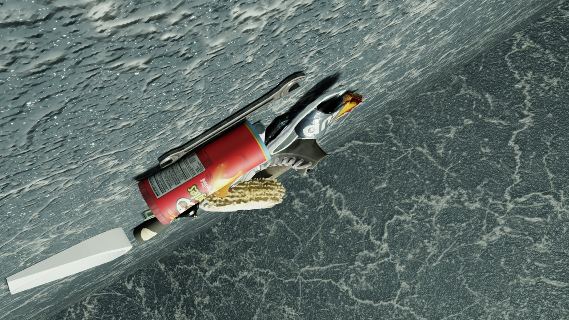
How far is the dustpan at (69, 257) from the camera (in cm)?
95.2
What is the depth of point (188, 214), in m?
1.268
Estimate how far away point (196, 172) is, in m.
0.662
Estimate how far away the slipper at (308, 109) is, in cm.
87.6
